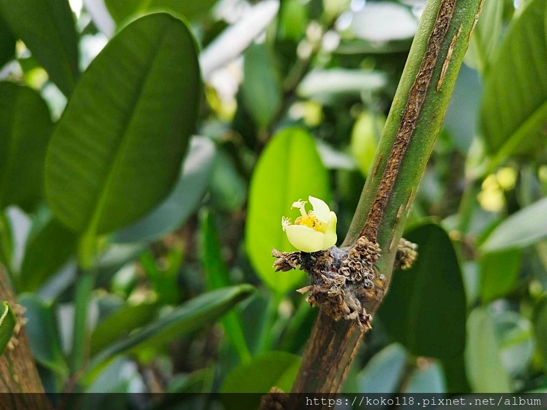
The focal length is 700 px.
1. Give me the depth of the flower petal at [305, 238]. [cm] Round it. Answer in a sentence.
The depth is 12 cm.
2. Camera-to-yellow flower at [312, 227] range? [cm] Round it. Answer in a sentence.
I'd say 12 cm.
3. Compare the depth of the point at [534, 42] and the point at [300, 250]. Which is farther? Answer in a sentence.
The point at [534, 42] is further.
